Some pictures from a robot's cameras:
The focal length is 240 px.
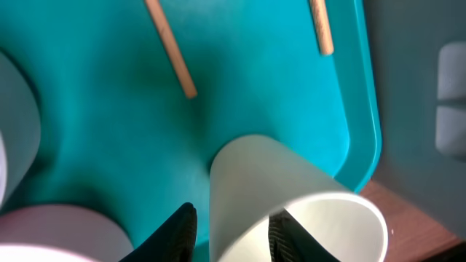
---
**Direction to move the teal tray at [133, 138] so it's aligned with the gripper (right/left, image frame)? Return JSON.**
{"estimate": "right"}

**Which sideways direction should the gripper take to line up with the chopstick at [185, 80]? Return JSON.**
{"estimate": "left"}

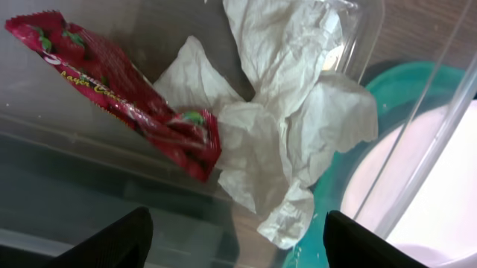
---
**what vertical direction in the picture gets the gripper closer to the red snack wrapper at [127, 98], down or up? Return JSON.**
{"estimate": "up"}

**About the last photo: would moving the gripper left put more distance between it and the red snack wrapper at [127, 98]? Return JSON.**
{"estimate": false}

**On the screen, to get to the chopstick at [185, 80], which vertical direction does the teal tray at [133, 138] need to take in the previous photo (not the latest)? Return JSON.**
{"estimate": "up"}

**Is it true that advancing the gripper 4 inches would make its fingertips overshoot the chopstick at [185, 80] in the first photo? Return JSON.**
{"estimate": true}

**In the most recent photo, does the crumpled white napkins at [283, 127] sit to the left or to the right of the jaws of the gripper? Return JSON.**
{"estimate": "right"}

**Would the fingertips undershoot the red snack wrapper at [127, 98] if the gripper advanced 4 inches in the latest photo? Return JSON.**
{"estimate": false}

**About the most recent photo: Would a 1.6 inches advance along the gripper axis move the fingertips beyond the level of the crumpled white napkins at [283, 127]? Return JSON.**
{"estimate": false}

